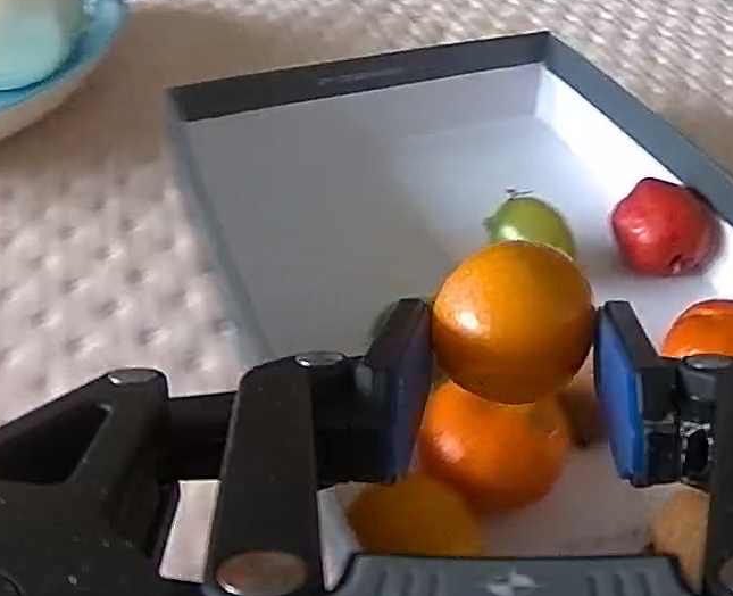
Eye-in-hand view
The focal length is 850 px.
Q1. Is the white floor located at column 314, row 184 out past 70 cm from the camera? Return a boolean.
A1. false

Q2. Please give distance of point column 115, row 254 from the white floor located at column 314, row 184. (in cm)
A2. 8.3 cm

Q3. What depth does the camera see point column 2, row 367 at? (in cm)
A3. 26.1 cm

